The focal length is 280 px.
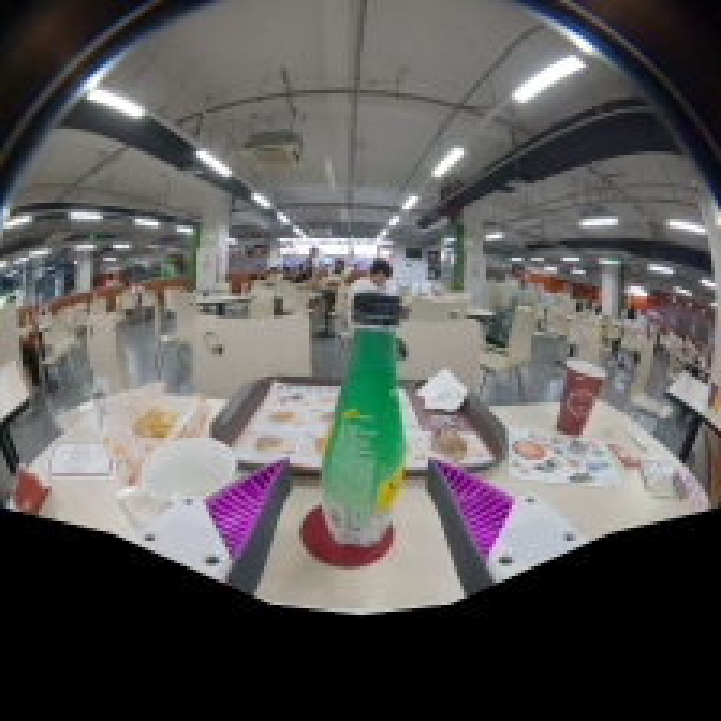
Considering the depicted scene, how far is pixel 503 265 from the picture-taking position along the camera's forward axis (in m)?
6.87

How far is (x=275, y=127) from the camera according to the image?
296.2 cm

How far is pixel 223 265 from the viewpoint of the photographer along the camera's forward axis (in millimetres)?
5967

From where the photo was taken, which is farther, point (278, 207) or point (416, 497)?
point (278, 207)

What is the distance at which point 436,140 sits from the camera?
3289 millimetres

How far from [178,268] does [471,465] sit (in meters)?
8.34

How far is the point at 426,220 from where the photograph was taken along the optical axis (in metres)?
6.89

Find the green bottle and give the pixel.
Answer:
(362,452)

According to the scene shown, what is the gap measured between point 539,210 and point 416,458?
23.789 ft

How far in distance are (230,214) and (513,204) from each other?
7.12m

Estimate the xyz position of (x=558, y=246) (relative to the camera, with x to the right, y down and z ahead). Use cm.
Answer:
(555.5, -319.2, 600.0)

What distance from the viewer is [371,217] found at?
7.01 metres

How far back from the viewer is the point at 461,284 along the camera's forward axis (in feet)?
21.56

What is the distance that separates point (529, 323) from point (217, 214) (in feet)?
21.65

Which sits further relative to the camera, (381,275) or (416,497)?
(381,275)

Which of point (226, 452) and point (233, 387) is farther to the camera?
point (233, 387)

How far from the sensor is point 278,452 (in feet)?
1.13

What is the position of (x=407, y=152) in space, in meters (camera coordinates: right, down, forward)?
(0.785, -3.604, 3.888)
